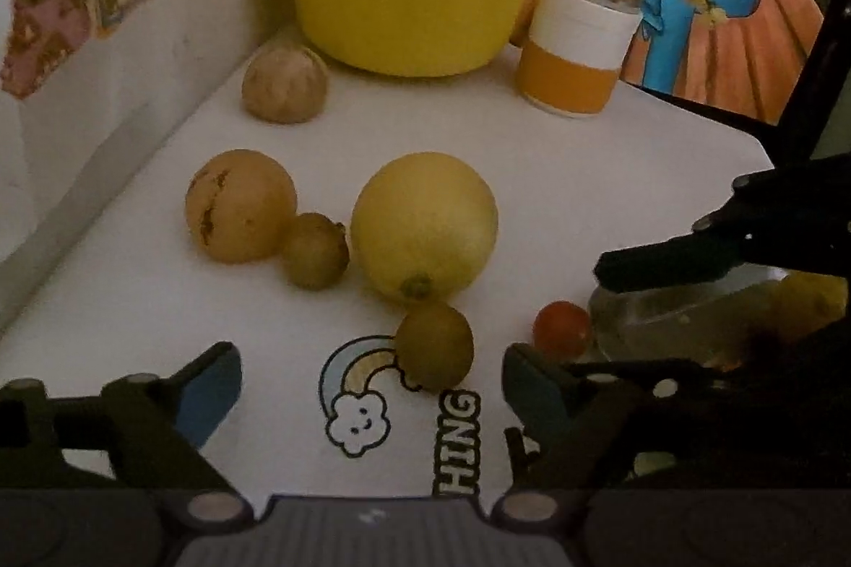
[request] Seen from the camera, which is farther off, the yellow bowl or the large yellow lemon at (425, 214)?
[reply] yellow bowl
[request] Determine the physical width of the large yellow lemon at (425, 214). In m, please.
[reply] 0.056
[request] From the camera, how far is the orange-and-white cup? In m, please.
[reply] 0.341
